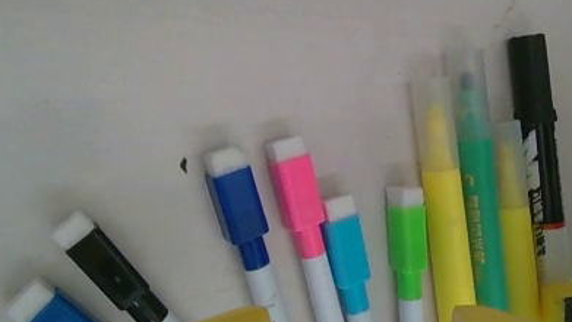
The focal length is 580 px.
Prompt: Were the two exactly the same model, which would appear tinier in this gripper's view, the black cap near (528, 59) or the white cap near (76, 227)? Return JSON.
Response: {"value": "the black cap"}

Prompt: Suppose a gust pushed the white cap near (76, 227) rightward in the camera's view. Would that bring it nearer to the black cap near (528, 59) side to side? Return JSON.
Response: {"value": "yes"}

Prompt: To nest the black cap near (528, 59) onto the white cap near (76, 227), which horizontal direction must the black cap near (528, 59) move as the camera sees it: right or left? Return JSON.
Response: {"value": "left"}

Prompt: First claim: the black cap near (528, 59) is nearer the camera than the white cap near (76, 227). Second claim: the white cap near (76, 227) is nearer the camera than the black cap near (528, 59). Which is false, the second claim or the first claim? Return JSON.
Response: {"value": "the first claim"}

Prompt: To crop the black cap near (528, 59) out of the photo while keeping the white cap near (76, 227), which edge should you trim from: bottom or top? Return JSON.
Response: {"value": "top"}

